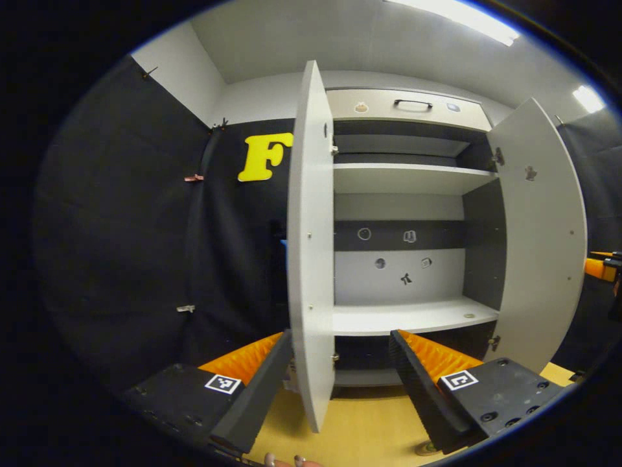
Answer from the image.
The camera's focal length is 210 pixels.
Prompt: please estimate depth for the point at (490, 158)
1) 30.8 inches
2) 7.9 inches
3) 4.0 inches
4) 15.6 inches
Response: 4

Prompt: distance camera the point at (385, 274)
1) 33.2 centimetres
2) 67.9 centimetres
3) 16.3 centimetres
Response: 2

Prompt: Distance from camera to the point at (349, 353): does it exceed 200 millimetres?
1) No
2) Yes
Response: 2

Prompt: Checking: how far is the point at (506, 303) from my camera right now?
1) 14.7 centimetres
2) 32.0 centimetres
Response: 2

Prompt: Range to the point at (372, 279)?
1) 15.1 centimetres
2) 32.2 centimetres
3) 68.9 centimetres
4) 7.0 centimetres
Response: 3

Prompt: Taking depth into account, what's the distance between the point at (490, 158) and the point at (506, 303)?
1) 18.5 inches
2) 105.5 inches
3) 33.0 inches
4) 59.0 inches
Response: 1

